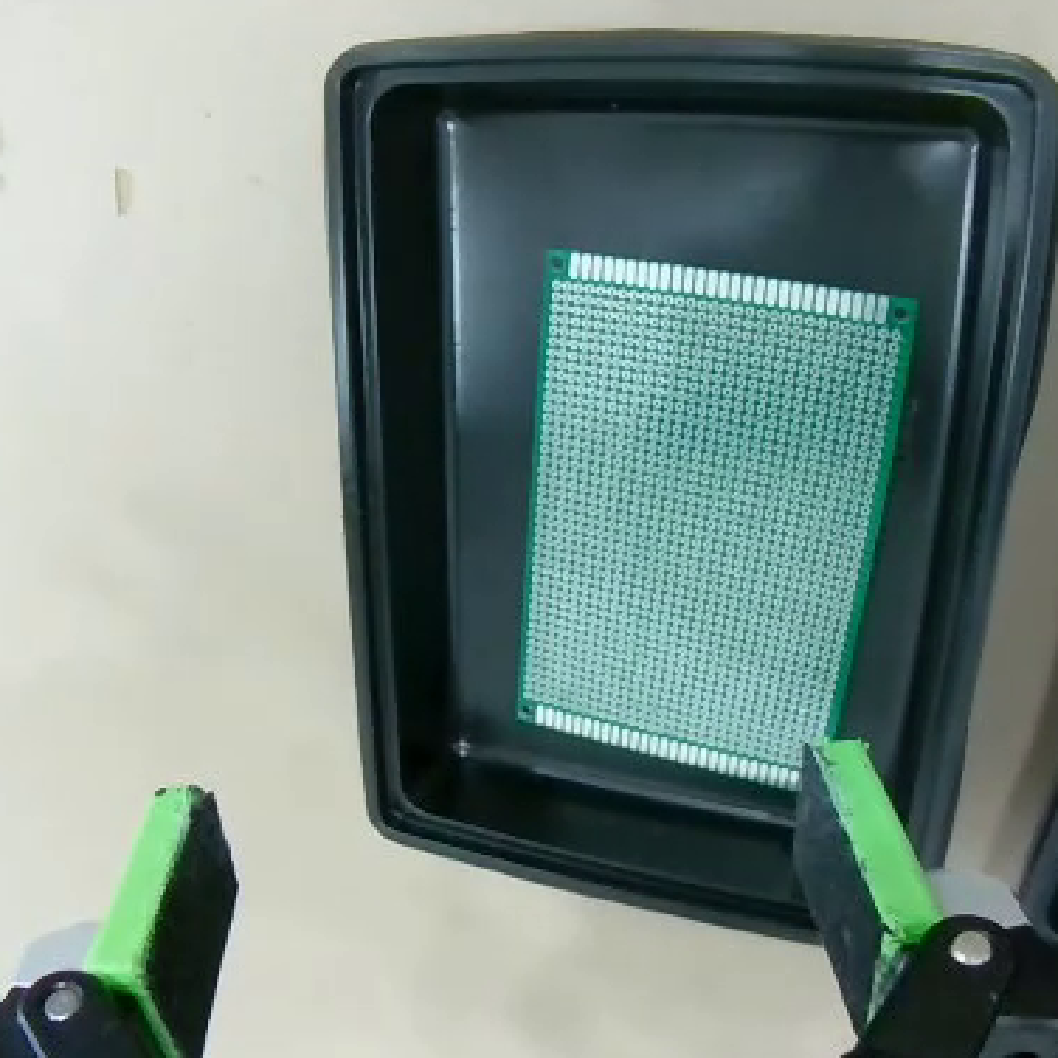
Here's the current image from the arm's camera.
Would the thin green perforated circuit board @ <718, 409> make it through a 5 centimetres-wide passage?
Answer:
Nope.
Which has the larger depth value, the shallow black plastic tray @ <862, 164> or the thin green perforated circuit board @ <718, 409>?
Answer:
The thin green perforated circuit board.
